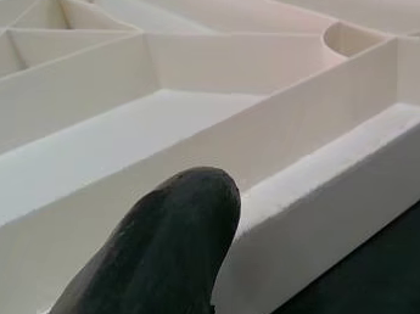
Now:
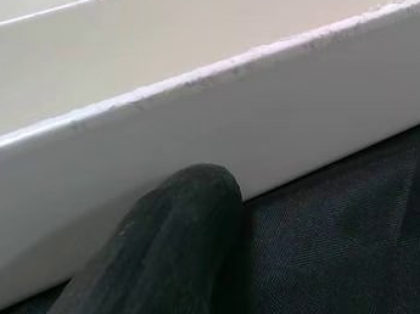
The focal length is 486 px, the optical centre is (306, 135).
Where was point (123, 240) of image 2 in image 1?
on the gripper
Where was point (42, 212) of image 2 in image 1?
out of view
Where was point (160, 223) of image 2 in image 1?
on the gripper
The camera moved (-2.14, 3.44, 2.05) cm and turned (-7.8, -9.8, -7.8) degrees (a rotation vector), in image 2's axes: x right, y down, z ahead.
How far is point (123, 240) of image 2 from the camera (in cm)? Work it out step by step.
Match in image 1: it moves with the camera, so can't triangulate
Estimated depth: about 6.8 cm
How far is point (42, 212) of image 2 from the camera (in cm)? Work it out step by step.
Match in image 1: out of view, so can't triangulate
Estimated depth: about 7.9 cm
